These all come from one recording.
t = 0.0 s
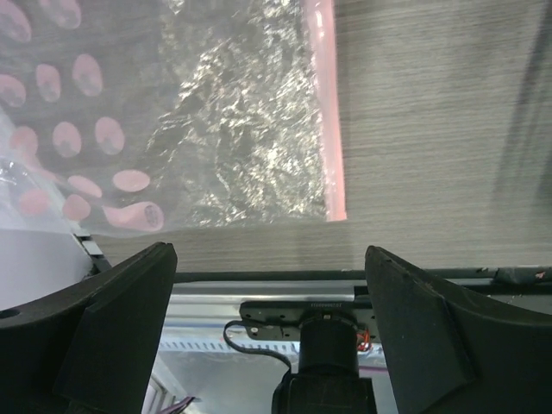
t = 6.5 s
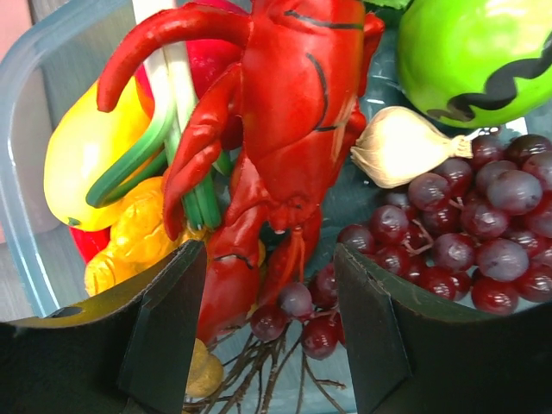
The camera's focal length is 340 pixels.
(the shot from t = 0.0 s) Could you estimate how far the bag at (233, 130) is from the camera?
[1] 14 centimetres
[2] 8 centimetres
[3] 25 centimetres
3

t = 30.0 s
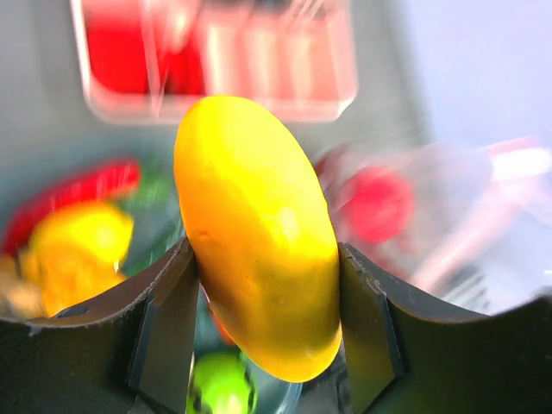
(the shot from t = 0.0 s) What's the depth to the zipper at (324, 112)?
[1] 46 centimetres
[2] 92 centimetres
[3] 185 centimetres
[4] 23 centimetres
4

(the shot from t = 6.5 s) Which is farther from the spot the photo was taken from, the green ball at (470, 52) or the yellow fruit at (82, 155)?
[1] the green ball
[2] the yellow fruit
2

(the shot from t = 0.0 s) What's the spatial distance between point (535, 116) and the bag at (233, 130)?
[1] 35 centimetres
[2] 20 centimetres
2

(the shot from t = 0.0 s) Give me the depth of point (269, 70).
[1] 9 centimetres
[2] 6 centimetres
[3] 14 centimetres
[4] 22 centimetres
4

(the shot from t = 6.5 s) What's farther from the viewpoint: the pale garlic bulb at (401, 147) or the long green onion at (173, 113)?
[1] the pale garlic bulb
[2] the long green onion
1

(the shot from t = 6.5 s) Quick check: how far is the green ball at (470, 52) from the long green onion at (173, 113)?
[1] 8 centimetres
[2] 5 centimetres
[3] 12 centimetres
3

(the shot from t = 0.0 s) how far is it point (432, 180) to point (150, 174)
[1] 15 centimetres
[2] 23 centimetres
2

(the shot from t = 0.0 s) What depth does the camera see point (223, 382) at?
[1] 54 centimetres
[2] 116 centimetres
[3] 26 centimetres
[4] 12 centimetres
1

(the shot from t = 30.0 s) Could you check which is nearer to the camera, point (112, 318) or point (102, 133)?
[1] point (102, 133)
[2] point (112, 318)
2

